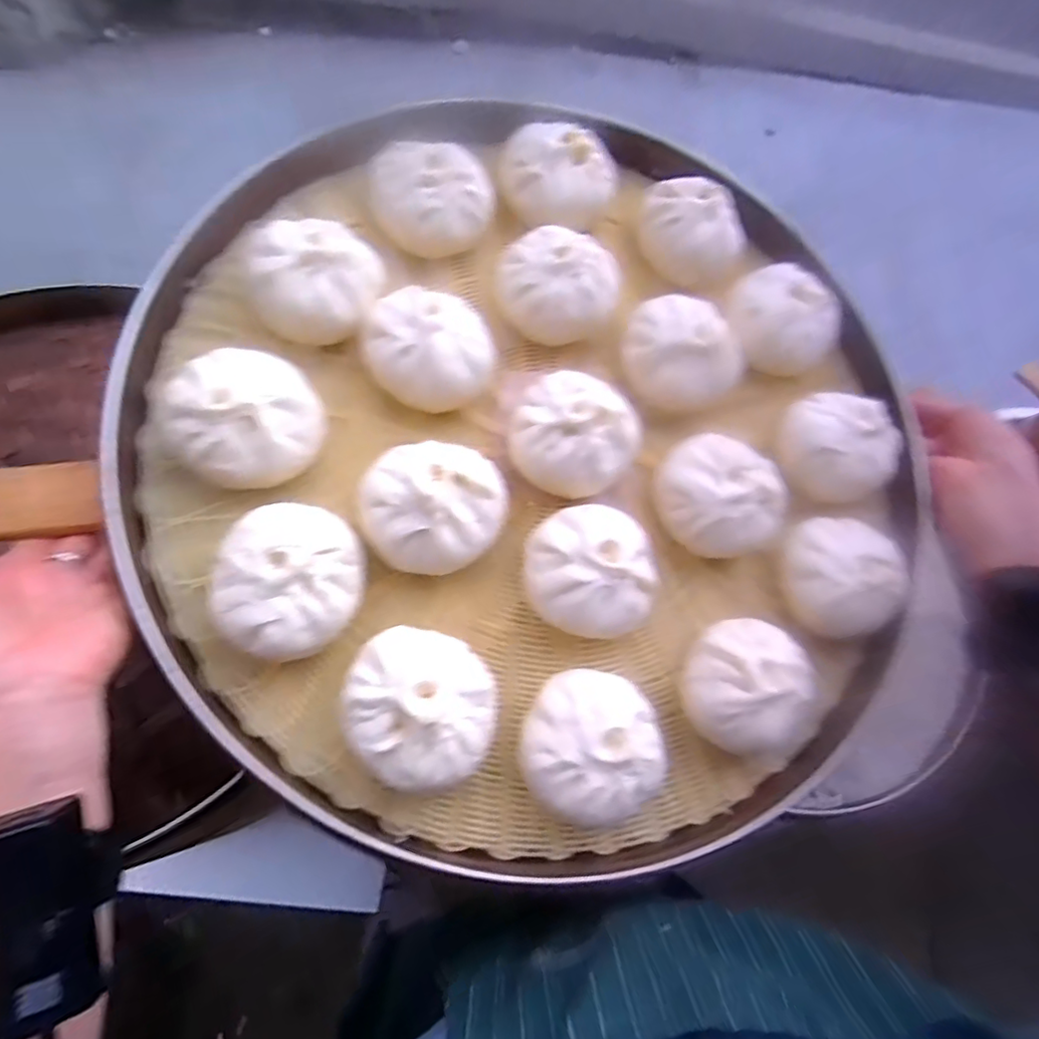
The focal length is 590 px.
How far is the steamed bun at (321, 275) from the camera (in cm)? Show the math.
Endpoints: (242, 280), (386, 280)
Actual size ≈ 8.6 cm
Size in pixels = 386 - 242 = 144 px
Depth = focal length × actual size / size in pixels = 590 × 8.6 / 144 = 35.2 cm
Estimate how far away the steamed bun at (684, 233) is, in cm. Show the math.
Endpoints: (691, 176), (691, 290)
Actual size ≈ 7.9 cm
Size in pixels = 290 - 176 = 114 px
Depth = focal length × actual size / size in pixels = 590 × 7.9 / 114 = 40.9 cm
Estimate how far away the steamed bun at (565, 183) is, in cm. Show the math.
Endpoints: (497, 176), (618, 176)
Actual size ≈ 8.3 cm
Size in pixels = 618 - 497 = 121 px
Depth = focal length × actual size / size in pixels = 590 × 8.3 / 121 = 40.5 cm
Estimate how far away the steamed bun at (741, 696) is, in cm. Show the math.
Endpoints: (679, 687), (818, 687)
Actual size ≈ 7.8 cm
Size in pixels = 818 - 679 = 139 px
Depth = focal length × actual size / size in pixels = 590 × 7.8 / 139 = 33.1 cm
